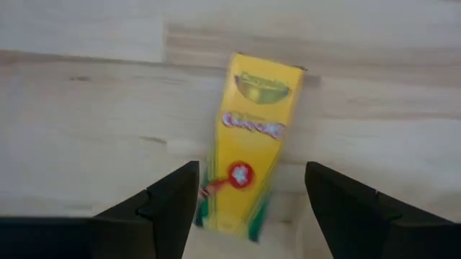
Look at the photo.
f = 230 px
In tool terms, how much left/right and up/down until the tool tip points at the small yellow cardboard crayon box located at [248, 144]?
0.2 cm to the left, 0.7 cm up.
How far forward until the jaws are level with the small yellow cardboard crayon box located at [248, 144]?
About 1.5 cm.
